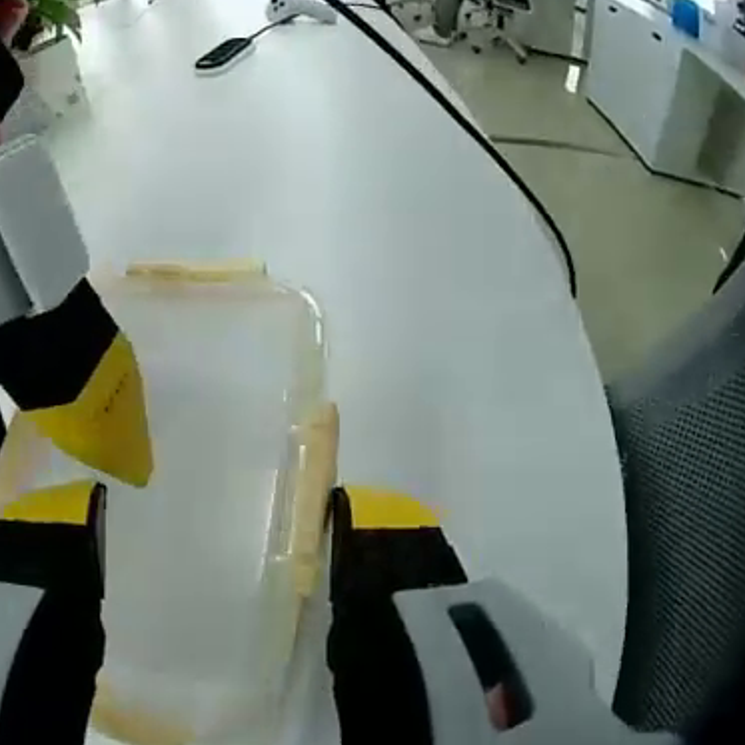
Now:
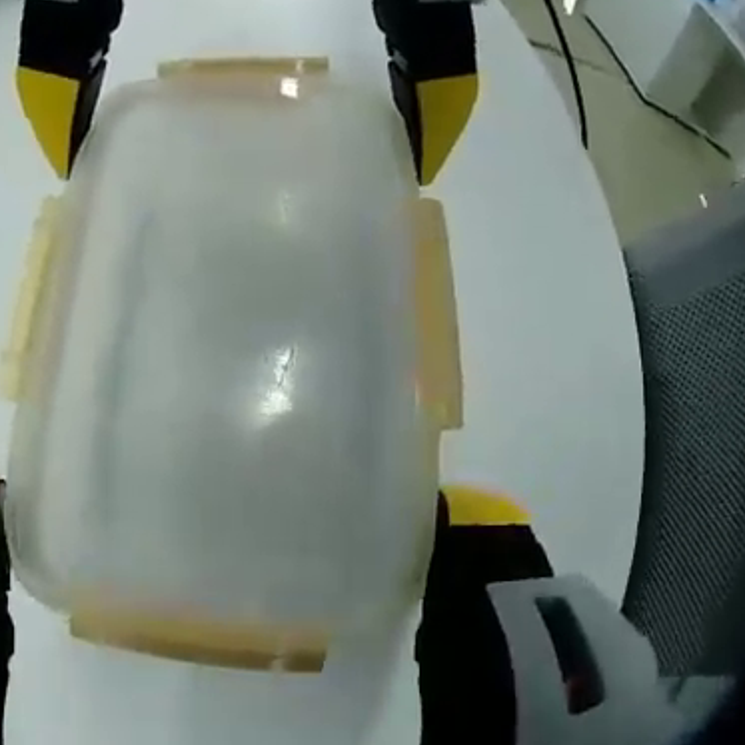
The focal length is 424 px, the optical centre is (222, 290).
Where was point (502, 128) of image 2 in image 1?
[477, 284]
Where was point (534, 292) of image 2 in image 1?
[501, 452]
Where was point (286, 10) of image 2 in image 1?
[273, 184]
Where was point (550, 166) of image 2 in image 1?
[527, 314]
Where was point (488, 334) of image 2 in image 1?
[448, 501]
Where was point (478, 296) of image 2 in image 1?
[440, 466]
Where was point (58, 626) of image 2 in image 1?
hidden
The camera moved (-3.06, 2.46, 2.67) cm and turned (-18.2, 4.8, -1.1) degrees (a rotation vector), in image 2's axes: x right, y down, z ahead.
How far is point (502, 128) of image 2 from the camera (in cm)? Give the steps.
Same point in image 1: (477, 284)
Lens distortion: too large to triangulate
Estimated depth ≈ 20.4 cm
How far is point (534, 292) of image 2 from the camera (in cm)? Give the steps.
Same point in image 1: (501, 452)
Lens distortion: too large to triangulate
Estimated depth ≈ 16.7 cm
